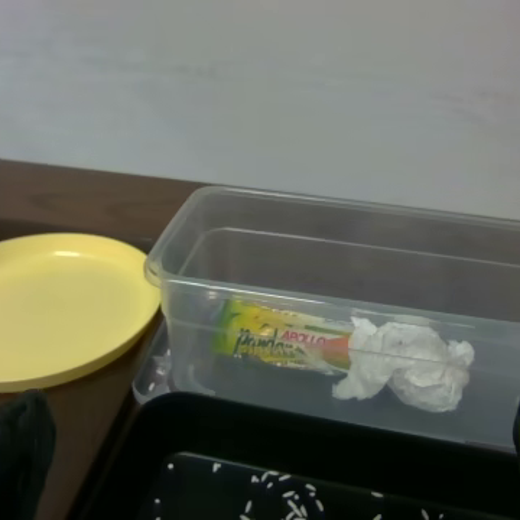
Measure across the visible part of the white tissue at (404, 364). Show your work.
Actual size ≈ 6.5 cm
Opposite edges: (350, 358), (467, 373)
Size in pixels = √((467 − 350)² + (373 − 358)²) = 118 px
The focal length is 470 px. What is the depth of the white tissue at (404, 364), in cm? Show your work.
Depth = focal length × actual size / size in pixels = 470 × 6.5 / 118 = 25.9 cm
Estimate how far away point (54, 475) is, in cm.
25.1
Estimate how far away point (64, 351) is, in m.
0.329
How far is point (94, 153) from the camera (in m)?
0.624
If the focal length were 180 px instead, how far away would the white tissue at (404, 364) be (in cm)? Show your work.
Depth = focal length × actual size / size in pixels = 180 × 6.5 / 118 = 9.9 cm
